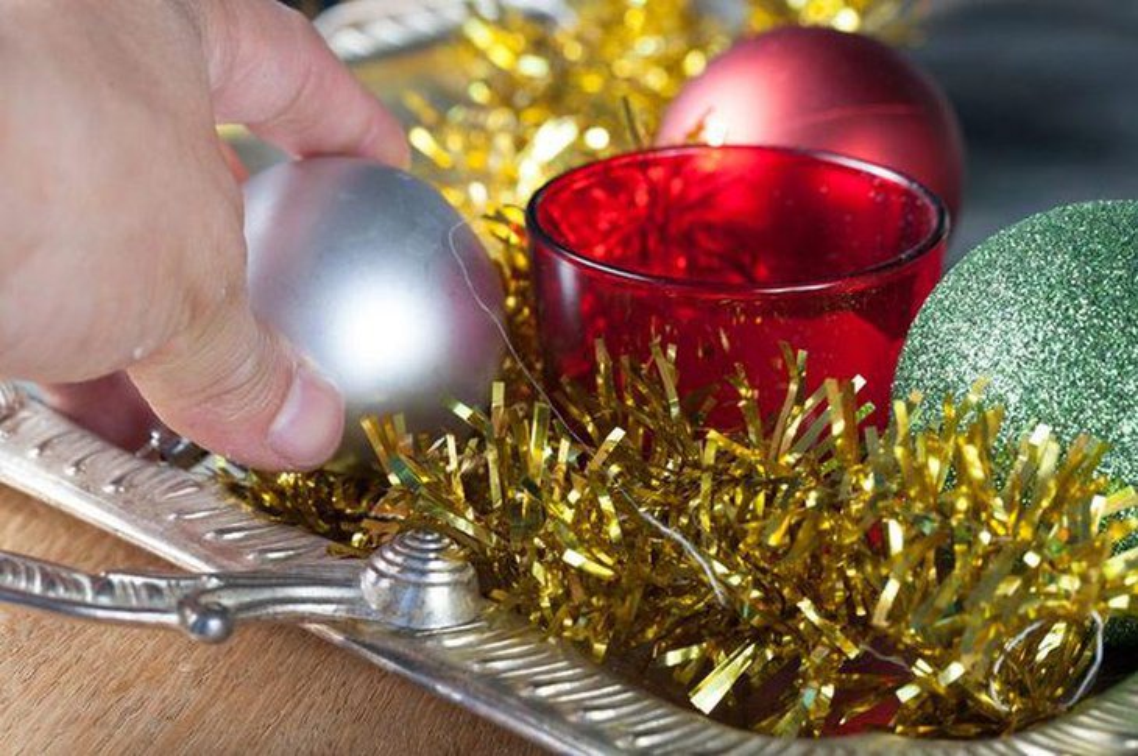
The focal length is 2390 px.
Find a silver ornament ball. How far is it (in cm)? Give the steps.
Location: (373, 289)
Opposite edges: (279, 164), (473, 404)
Span in the image = sqrt((473 - 279)^2 + (404 - 164)^2) = 309 px
Real span: about 5.3 cm
Distance from the camera = focal length * real span / span in the image = 2390 * 5.3 / 309 = 41.0 cm
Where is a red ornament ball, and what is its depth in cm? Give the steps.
Location: (825, 105)
Opposite edges: (688, 83), (959, 130)
Span in the image = sqrt((959 - 688)^2 + (130 - 83)^2) = 275 px
Real span: about 5.7 cm
Distance from the camera = focal length * real span / span in the image = 2390 * 5.7 / 275 = 49.5 cm
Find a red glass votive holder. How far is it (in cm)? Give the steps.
Location: (736, 265)
Opposite edges: (533, 262), (939, 272)
Span in the image = sqrt((939 - 533)^2 + (272 - 262)^2) = 406 px
Real span: about 7.3 cm
Distance from the camera = focal length * real span / span in the image = 2390 * 7.3 / 406 = 43.0 cm
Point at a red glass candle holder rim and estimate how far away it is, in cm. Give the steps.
Location: (750, 289)
Opposite edges: (526, 220), (947, 226)
Span in the image = sqrt((947 - 526)^2 + (226 - 220)^2) = 421 px
Real span: about 7.2 cm
Distance from the camera = focal length * real span / span in the image = 2390 * 7.2 / 421 = 40.9 cm
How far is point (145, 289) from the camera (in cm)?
34.9
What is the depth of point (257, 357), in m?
0.382
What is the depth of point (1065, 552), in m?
0.350
